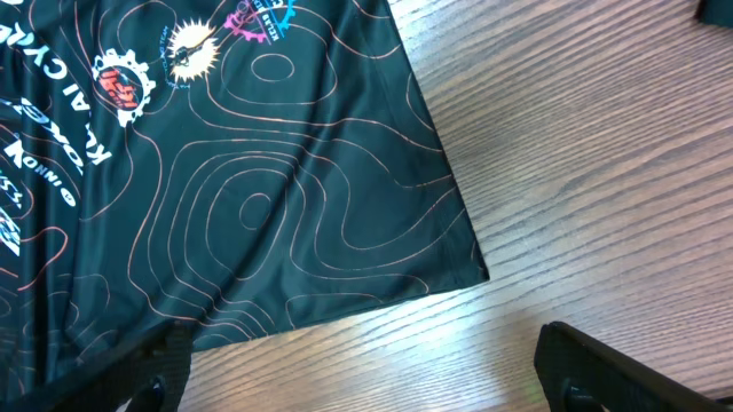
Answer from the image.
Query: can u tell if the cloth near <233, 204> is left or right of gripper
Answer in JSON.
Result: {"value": "left"}
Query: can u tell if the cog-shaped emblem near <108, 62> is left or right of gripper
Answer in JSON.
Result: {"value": "left"}
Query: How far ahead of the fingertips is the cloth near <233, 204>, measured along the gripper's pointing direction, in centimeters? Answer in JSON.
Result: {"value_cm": 16.0}
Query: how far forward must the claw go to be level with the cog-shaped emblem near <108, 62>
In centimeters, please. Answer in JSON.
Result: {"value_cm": 17.1}
